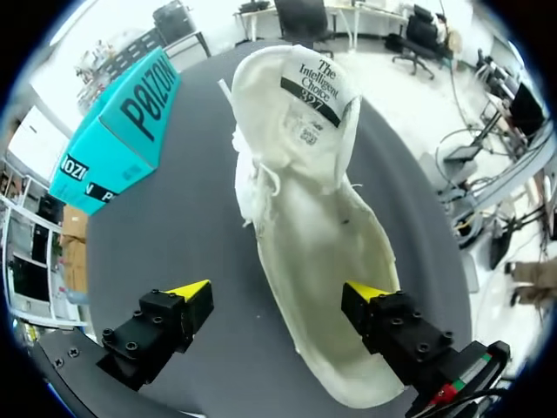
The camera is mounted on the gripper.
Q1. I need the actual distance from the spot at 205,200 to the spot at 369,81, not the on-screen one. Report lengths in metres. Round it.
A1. 2.03 m.

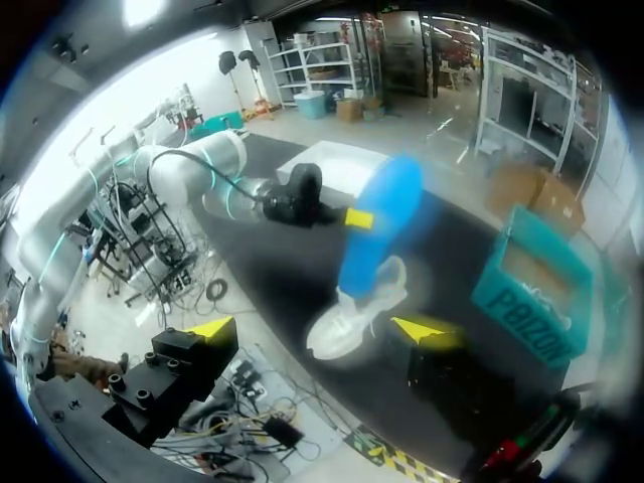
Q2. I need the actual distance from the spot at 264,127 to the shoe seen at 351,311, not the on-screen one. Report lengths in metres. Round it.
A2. 4.30 m.

